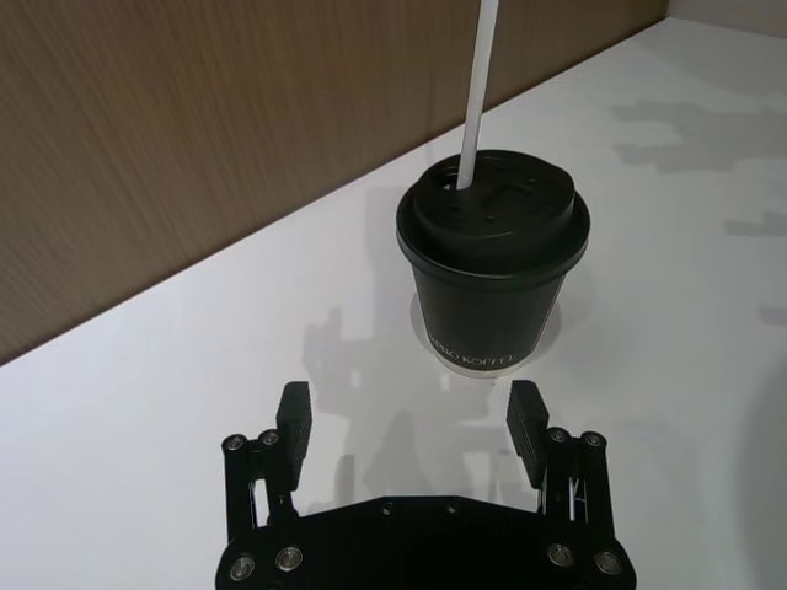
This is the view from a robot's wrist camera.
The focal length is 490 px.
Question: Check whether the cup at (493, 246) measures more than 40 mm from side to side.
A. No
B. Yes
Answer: B. Yes

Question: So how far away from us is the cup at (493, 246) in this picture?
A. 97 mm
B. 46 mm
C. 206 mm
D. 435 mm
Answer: C. 206 mm

